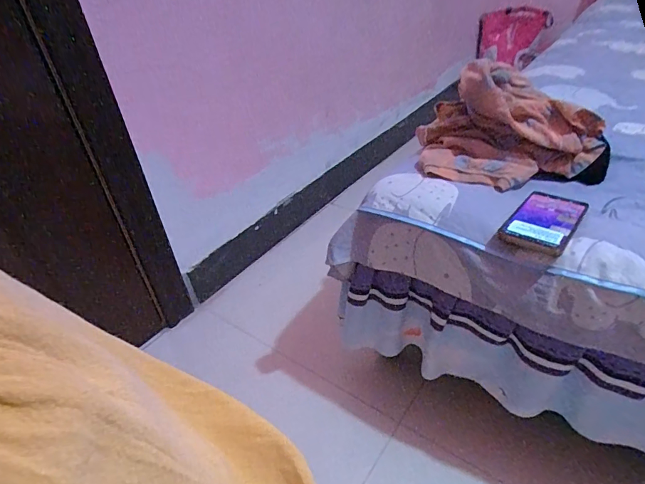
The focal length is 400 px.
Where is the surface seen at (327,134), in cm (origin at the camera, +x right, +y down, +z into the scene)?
(1.8, -36.8, 138.1)

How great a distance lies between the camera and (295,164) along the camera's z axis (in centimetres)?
126.8

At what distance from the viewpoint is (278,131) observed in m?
1.181

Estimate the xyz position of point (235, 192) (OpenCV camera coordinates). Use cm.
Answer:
(-23.5, -13.3, 109.1)

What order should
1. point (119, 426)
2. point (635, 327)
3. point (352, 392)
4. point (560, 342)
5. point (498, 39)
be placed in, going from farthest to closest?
point (498, 39), point (352, 392), point (560, 342), point (635, 327), point (119, 426)

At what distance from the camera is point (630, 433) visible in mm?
553

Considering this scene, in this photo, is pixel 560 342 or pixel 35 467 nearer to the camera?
pixel 35 467

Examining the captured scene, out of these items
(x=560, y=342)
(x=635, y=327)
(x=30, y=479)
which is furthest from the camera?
(x=560, y=342)

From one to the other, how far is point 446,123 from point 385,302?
1.102 ft

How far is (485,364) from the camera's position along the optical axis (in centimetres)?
63.9

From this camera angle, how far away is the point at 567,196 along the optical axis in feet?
2.012

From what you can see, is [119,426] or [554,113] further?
[554,113]

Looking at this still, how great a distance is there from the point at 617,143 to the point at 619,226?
337 millimetres

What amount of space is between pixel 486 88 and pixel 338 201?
82.7cm

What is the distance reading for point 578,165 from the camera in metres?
0.644

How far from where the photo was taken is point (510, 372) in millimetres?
618

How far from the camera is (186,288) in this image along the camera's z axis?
1.030 meters

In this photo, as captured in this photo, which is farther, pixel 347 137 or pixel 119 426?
pixel 347 137

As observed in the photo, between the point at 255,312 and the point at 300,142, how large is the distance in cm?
54.3

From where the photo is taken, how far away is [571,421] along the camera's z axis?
0.604m

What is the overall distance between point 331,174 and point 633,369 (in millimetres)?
1037

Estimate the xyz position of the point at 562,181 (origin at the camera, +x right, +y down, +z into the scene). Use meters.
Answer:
(0.385, -0.096, 0.648)

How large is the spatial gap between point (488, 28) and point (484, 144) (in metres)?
1.837
